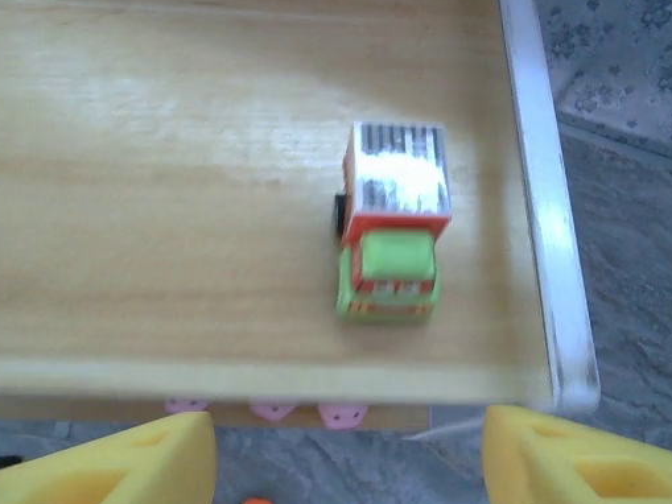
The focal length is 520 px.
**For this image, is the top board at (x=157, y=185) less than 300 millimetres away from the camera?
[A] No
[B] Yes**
[B] Yes

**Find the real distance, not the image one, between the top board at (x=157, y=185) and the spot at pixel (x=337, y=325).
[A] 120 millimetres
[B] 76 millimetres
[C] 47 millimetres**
[B] 76 millimetres

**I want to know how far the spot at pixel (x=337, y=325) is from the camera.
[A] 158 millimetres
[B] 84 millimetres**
[A] 158 millimetres

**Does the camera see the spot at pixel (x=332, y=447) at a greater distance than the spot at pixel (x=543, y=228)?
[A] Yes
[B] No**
[A] Yes

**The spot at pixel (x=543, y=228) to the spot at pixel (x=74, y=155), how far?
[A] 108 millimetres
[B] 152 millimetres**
[B] 152 millimetres

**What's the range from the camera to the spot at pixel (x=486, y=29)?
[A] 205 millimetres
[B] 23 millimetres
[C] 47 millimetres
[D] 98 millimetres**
[A] 205 millimetres

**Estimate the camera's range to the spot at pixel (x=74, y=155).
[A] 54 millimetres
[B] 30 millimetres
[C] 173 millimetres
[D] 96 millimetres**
[C] 173 millimetres

